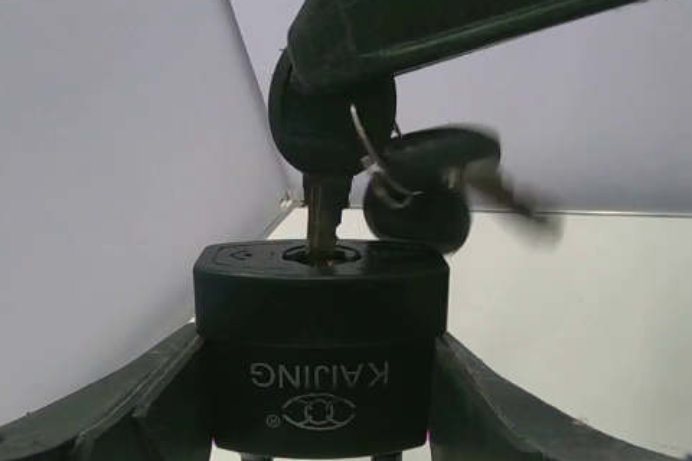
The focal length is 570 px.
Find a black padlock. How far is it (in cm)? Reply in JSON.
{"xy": [319, 353], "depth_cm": 12.1}
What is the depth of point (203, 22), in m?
0.701
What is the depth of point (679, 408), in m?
0.409
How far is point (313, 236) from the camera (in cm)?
13.1
